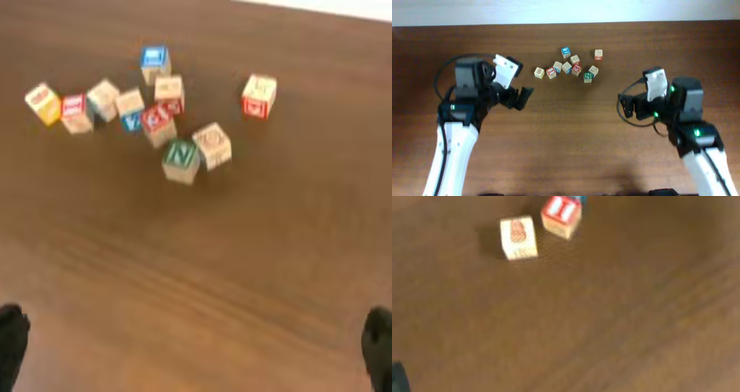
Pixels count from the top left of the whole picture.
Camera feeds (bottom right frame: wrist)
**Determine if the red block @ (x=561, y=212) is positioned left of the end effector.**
Yes

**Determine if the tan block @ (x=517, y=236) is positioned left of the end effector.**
Yes

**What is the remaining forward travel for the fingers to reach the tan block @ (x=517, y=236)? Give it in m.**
0.239 meters

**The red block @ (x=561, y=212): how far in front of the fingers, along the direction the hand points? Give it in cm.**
26.0 centimeters

